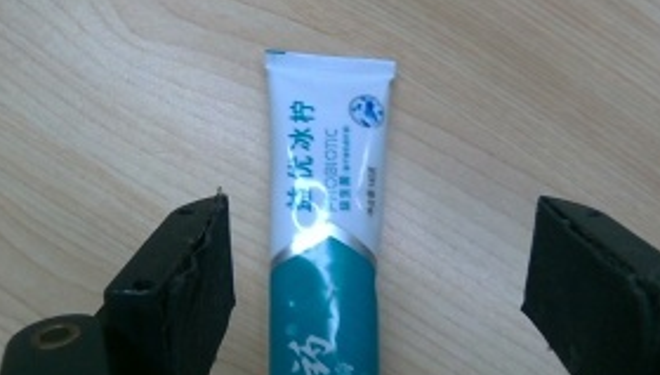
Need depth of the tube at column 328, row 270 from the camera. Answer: 0.155m
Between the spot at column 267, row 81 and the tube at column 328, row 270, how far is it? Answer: 0.074m
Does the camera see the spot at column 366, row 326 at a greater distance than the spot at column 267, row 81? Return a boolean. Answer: false
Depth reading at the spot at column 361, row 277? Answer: 0.158m
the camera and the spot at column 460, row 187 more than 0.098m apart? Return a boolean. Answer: true
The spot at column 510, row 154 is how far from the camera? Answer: 0.185m
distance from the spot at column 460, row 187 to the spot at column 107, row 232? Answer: 0.124m
